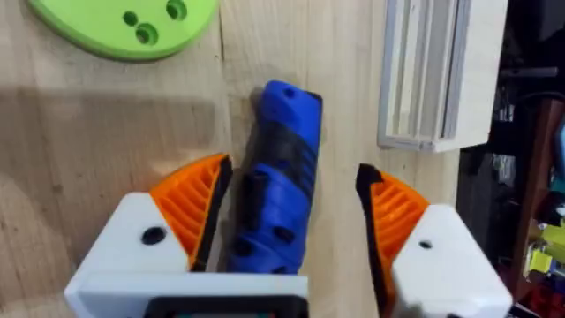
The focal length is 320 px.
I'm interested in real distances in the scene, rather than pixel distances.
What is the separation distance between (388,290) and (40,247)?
160mm

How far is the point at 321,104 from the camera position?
0.710ft

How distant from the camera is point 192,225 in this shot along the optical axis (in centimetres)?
16.1

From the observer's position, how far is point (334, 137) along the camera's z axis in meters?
0.261

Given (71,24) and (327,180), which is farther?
(327,180)

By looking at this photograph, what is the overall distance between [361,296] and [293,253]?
0.156 meters

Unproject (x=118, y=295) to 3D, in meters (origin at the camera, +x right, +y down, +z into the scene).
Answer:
(-0.059, 0.050, 0.114)

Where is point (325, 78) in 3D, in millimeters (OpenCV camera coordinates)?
(30, -58, 245)

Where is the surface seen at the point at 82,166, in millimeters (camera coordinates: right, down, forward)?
(-99, 6, 156)

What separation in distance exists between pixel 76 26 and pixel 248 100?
0.326ft

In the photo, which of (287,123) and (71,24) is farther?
(287,123)

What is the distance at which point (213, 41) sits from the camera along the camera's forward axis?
186mm

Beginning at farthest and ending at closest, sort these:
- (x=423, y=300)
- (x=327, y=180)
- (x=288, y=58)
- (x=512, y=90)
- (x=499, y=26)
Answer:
1. (x=512, y=90)
2. (x=499, y=26)
3. (x=327, y=180)
4. (x=288, y=58)
5. (x=423, y=300)

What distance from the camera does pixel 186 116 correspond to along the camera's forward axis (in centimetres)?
18.4

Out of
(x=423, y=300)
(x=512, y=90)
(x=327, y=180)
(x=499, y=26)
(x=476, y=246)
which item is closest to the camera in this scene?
(x=423, y=300)

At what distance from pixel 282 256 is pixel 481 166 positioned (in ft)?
9.576

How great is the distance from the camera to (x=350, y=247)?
0.298 meters

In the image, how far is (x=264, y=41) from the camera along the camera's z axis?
0.680ft

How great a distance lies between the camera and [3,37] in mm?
132

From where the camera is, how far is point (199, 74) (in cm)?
18.5

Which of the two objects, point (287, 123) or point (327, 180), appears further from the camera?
point (327, 180)

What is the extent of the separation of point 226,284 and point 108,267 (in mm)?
53

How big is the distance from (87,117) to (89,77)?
0.019 metres
